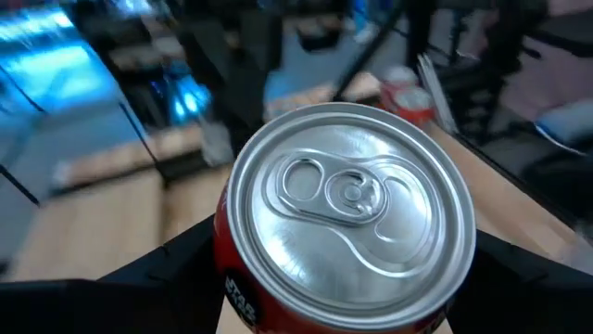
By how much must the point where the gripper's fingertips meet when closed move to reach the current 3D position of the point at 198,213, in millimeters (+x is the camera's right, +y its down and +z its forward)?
(-181, 55, 400)

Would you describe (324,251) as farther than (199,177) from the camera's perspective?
No

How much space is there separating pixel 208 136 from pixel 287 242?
616 millimetres

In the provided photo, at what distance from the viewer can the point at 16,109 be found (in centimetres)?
286.2

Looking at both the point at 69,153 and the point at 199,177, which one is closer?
the point at 199,177

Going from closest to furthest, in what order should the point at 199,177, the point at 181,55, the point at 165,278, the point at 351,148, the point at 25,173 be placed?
the point at 165,278, the point at 351,148, the point at 181,55, the point at 199,177, the point at 25,173

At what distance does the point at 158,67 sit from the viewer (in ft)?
0.754

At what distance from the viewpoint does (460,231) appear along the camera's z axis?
0.070 m

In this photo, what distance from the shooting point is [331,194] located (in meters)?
0.072

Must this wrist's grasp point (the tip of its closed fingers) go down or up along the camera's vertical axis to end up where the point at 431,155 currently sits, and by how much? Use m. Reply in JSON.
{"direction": "up", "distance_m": 0.023}

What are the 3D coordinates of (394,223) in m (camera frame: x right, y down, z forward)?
(0.022, 0.012, 0.069)

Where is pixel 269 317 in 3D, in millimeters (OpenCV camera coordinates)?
(-7, 32, 65)

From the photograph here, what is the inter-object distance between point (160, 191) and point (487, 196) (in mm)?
530

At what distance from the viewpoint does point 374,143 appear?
81mm

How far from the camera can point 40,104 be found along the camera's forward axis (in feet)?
9.113

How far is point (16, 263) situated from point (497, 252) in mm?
564

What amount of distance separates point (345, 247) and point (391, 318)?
16mm

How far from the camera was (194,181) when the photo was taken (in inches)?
22.65

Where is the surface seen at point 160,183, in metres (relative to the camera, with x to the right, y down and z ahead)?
(-0.238, 0.022, 0.514)

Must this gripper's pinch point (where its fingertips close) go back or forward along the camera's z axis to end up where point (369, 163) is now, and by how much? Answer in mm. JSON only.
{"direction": "back", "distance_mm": 32}

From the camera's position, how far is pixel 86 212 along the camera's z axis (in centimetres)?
47.1

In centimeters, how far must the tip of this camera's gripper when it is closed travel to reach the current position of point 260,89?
13.3

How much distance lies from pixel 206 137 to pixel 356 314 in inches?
24.87

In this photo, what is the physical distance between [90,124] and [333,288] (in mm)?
3117

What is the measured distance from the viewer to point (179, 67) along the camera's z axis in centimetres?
23.4

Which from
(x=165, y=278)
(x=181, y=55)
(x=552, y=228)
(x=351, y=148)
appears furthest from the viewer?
(x=552, y=228)

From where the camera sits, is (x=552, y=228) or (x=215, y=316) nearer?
(x=215, y=316)
